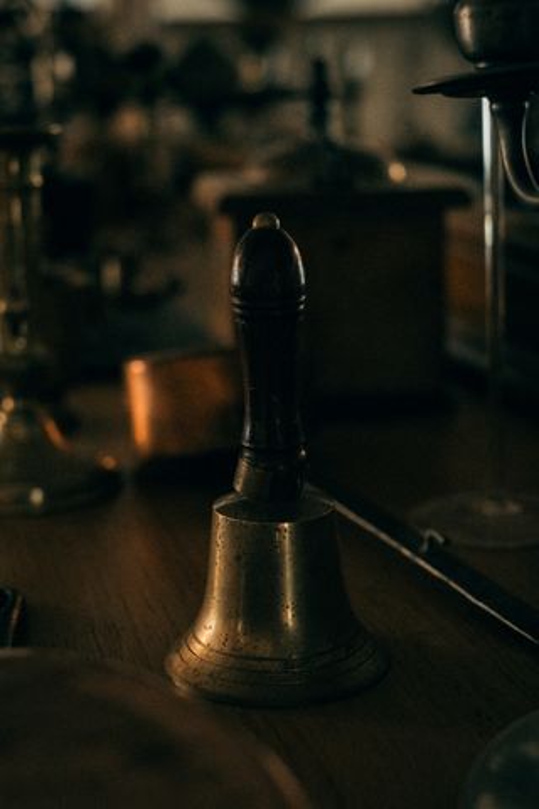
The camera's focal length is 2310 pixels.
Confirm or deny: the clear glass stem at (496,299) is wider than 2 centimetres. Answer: No.
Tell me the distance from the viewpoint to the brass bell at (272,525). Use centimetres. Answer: Approx. 93.1 centimetres.
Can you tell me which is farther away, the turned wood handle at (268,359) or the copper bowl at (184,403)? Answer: The copper bowl.
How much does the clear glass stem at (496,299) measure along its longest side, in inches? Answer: Approx. 7.7 inches.
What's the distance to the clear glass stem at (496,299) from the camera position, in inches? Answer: Approx. 45.8 inches.
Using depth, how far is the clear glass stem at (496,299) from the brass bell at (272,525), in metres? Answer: Approx. 0.278 metres.
